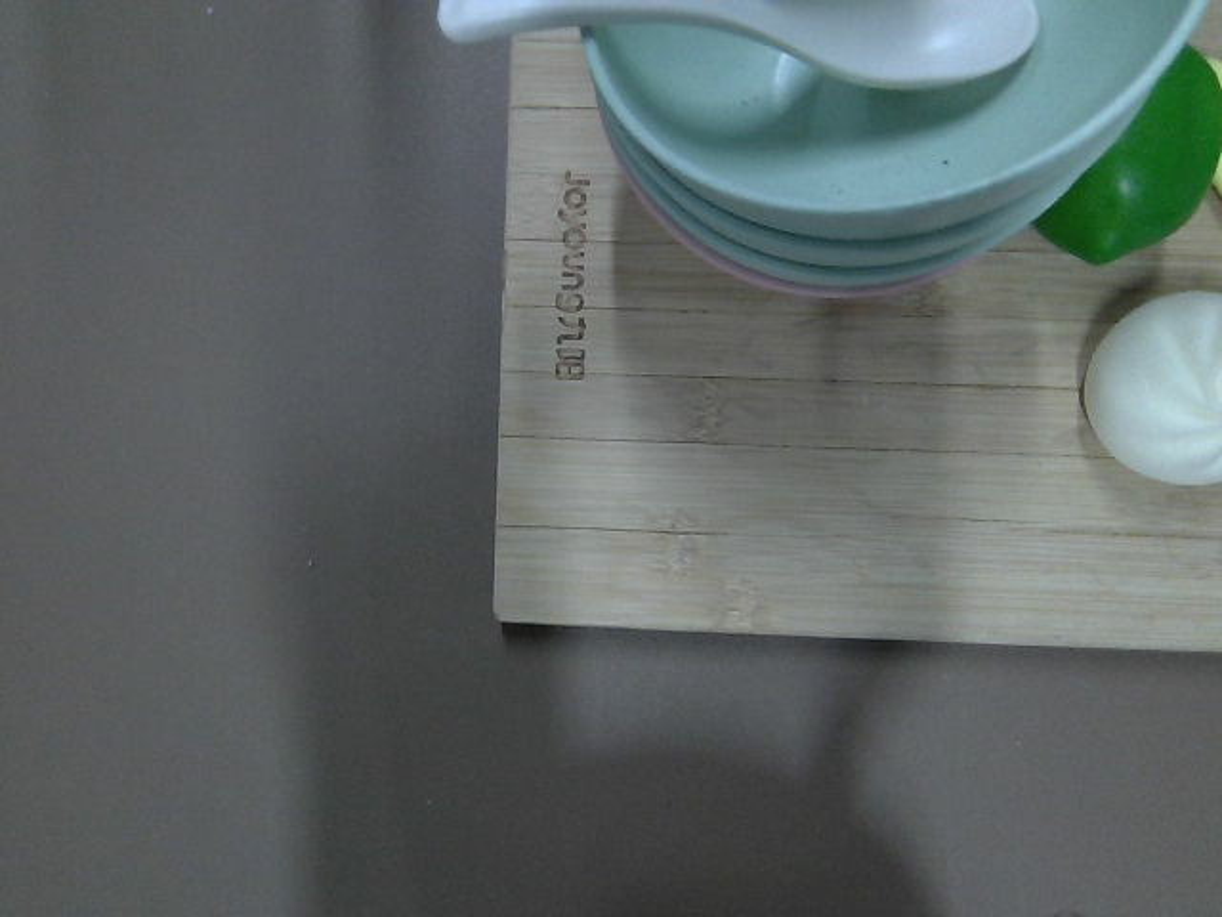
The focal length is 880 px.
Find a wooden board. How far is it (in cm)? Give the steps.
Location: (760, 463)
Endpoints: (504, 326), (1093, 349)
Size in pixels = sqrt((1093 - 504)^2 + (349 - 326)^2) = 589 px
True size ≈ 19.9 cm
Depth = focal length * true size / size in pixels = 880 * 19.9 / 589 = 29.7 cm
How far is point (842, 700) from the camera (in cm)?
31.5
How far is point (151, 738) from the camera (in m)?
0.33
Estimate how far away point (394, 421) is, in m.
0.32
